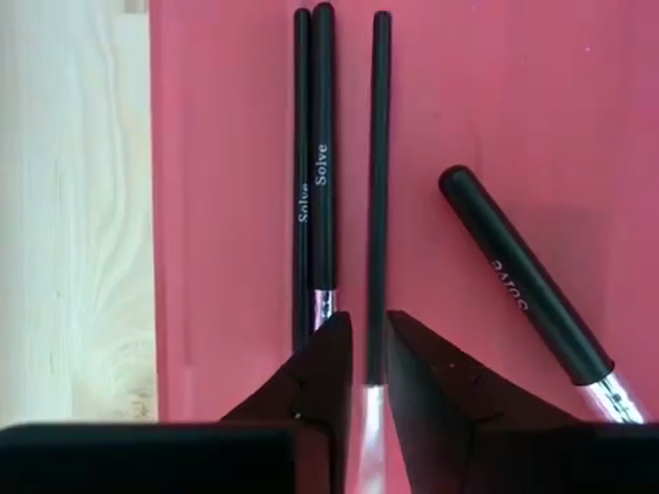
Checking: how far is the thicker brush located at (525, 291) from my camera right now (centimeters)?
11.8 centimeters

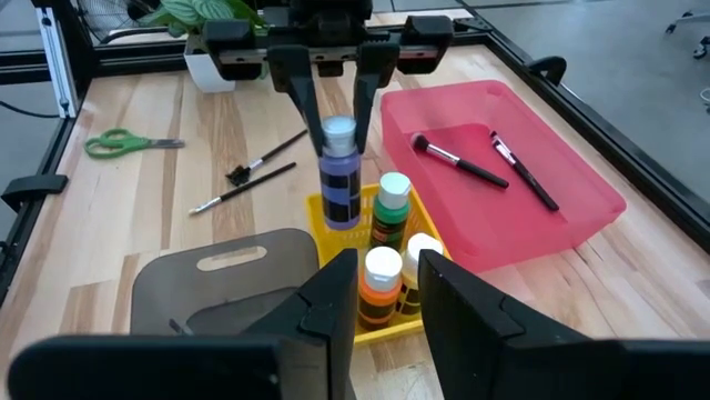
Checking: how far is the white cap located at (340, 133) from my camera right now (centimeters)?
26.6 centimeters

